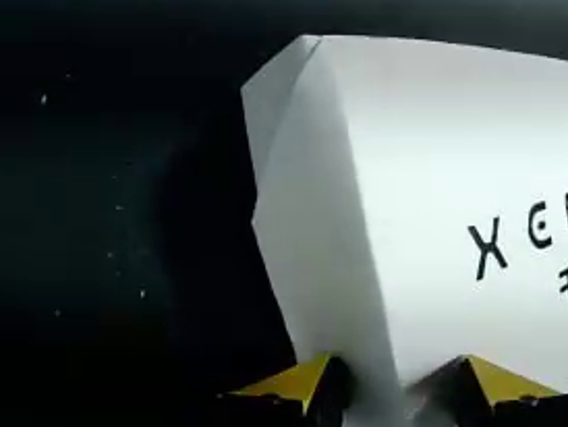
the box near (442, 231) distance from viewpoint (inches) = 4.2
the box near (442, 231) ↔ the point at (544, 399) distance (inches) = 1.9
the point at (303, 340) depth (inches) = 4.7
the point at (166, 112) depth (from camera) (inches) = 4.6
the point at (500, 307) camera depth (inches) = 4.5
shallower of the point at (544, 399) and the point at (79, 175) = point at (544, 399)
3D distance between the point at (303, 340) and the point at (562, 388) (inches) = 3.8
the point at (562, 388) depth (inches) = 4.9
